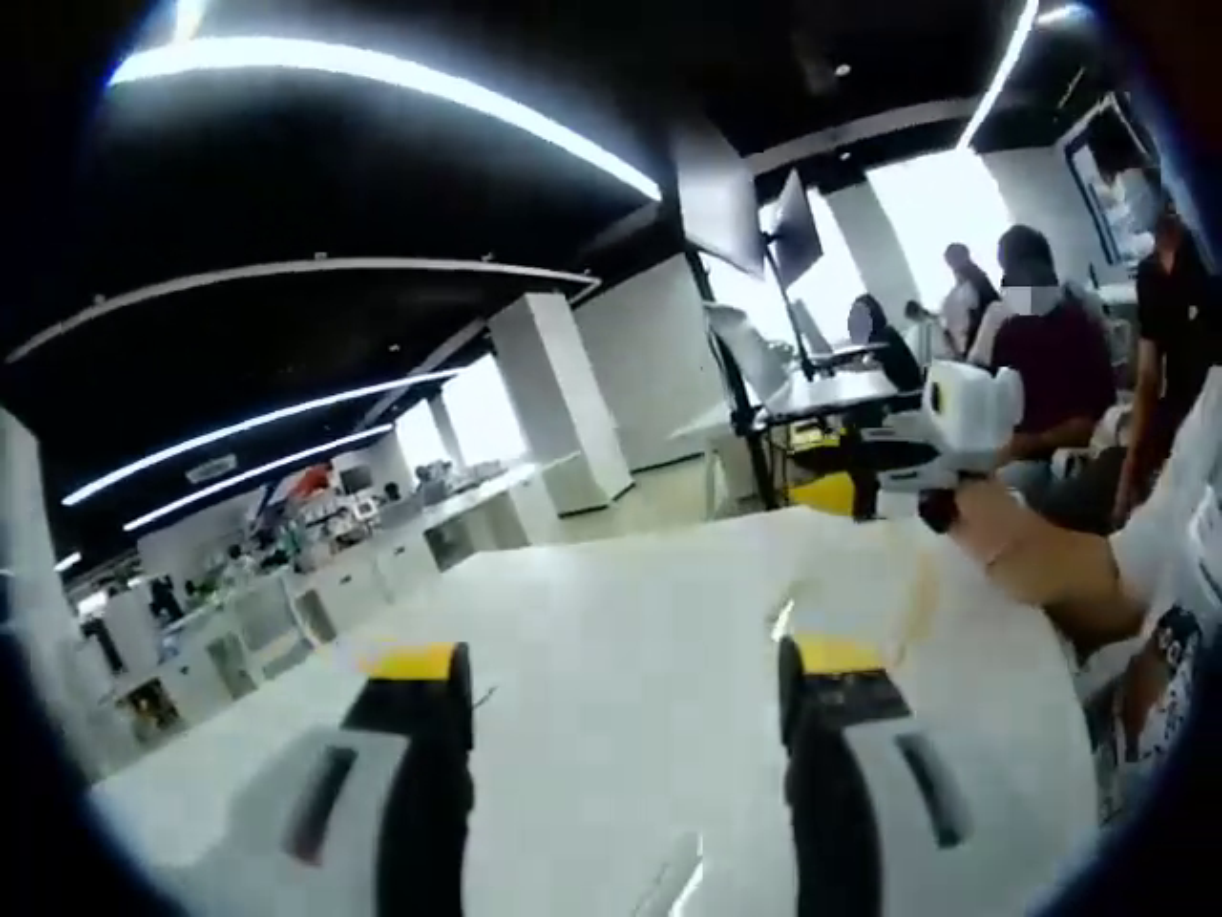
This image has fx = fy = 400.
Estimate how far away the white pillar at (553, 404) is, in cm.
494.1
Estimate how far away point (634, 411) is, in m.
5.219
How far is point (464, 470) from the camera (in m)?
5.423
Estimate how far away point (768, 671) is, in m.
0.298
